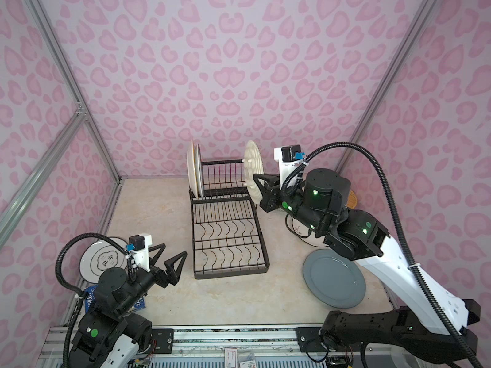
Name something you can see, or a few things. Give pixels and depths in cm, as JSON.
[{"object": "star plate yellow rim", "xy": [191, 158], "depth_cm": 72.5}, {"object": "white plate orange sunburst", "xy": [200, 182], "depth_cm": 92.4}]
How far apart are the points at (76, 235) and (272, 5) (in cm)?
86.6
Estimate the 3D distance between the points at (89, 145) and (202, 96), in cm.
54.5
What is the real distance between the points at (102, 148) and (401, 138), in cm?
124.4
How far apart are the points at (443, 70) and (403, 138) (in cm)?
22.6
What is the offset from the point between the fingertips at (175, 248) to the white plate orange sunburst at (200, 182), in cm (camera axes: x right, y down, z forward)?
5.9, -20.6, 26.0
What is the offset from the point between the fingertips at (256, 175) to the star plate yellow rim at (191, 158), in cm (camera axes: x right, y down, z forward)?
-18.0, -6.9, 14.2
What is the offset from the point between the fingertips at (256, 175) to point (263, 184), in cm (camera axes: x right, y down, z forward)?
1.7, 2.3, -1.3
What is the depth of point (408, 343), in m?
0.441
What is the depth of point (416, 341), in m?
0.421
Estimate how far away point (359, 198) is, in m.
1.087
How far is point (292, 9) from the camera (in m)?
0.742
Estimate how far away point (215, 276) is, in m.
0.862
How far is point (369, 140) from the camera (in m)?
1.013
